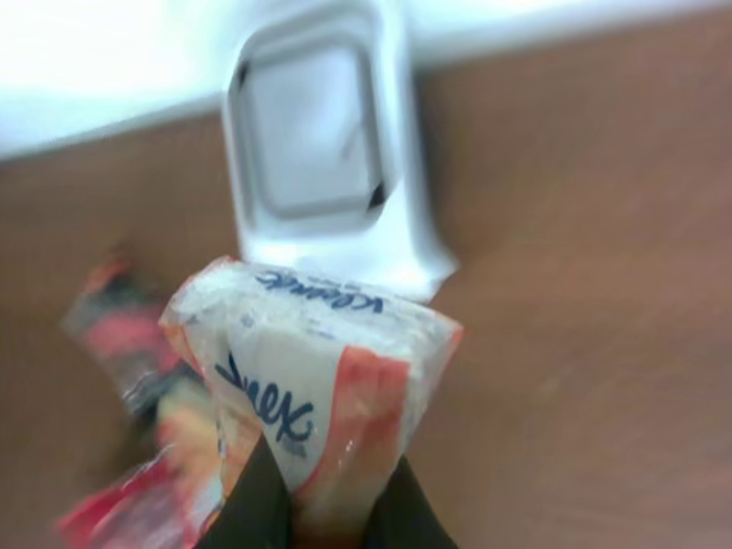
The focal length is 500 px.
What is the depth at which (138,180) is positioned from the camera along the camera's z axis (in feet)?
1.23

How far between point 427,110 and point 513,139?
0.166 ft

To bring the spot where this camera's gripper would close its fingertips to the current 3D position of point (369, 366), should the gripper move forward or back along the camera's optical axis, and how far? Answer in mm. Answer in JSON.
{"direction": "back", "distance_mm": 20}

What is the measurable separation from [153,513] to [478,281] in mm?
226

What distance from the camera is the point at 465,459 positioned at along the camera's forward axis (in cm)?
23.9

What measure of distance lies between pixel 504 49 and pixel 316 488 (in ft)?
0.84

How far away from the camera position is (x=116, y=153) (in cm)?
39.4

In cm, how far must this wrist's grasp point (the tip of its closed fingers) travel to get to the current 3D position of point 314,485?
2.4

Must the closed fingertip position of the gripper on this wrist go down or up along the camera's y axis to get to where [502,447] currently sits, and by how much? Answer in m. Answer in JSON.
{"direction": "down", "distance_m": 0.045}

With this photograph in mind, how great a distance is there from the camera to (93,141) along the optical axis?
1.349ft

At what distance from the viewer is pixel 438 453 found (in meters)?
0.24

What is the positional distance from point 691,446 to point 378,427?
18.7 centimetres

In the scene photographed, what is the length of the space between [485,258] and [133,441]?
26.7 cm

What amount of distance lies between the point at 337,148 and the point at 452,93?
0.10 meters

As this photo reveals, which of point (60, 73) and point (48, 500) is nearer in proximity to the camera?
point (60, 73)

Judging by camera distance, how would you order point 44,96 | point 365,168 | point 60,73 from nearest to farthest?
point 365,168 < point 60,73 < point 44,96

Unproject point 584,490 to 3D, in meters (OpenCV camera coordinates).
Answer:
(0.092, 0.091, 0.216)

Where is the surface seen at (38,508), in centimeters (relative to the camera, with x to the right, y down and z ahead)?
(-25.7, 18.4, 36.5)

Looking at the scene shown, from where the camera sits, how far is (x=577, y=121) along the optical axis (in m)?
0.24

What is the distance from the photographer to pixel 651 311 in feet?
0.71

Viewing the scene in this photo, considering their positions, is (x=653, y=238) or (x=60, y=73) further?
(x=60, y=73)

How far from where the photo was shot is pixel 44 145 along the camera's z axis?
1.449 feet

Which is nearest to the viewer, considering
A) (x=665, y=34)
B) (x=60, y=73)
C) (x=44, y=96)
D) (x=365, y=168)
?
(x=365, y=168)

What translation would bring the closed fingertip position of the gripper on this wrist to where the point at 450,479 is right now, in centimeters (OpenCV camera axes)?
(4.8, 6.3, 14.5)

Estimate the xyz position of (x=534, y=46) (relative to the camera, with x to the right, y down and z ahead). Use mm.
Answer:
(85, -116, 257)

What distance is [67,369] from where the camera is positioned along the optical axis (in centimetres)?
37.7

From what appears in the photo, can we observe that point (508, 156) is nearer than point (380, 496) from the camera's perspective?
No
